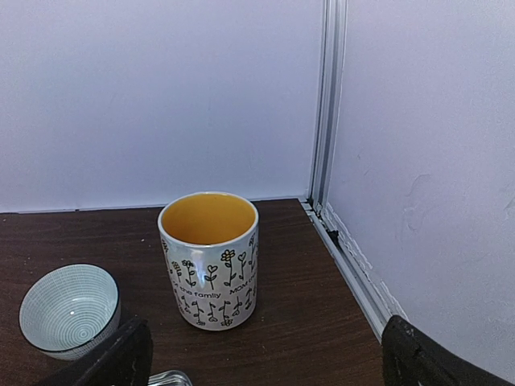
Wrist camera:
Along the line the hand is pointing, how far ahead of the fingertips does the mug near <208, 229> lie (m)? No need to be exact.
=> 0.17m
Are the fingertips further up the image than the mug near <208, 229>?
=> no
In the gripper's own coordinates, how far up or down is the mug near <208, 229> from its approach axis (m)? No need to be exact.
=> down: 0.06m
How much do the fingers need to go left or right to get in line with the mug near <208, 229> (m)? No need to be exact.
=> left: 0.06m
